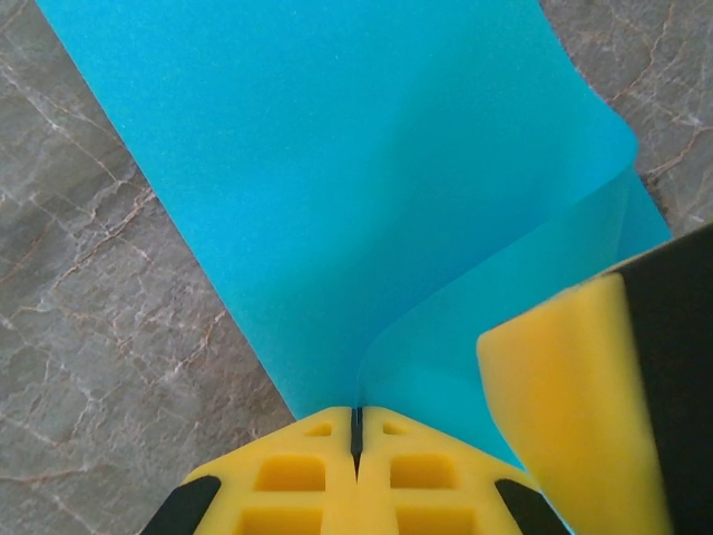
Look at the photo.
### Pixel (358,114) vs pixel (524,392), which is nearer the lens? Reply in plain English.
The nearer to the camera, of pixel (358,114) and pixel (524,392), is pixel (524,392).

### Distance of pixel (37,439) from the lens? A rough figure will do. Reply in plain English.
From the lens, pixel (37,439) is about 92 millimetres away.

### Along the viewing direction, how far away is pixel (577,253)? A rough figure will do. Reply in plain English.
The camera depth at pixel (577,253) is 96 millimetres.

